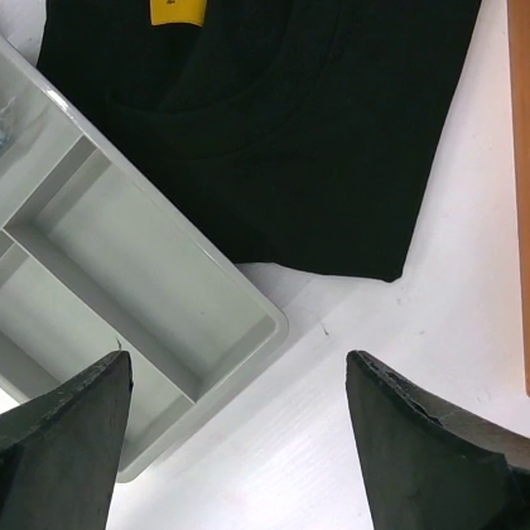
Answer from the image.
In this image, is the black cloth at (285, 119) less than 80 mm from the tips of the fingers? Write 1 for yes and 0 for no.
0
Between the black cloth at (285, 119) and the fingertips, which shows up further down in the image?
the fingertips
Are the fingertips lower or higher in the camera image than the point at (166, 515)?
higher
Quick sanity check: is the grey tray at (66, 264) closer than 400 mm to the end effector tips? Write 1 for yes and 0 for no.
1
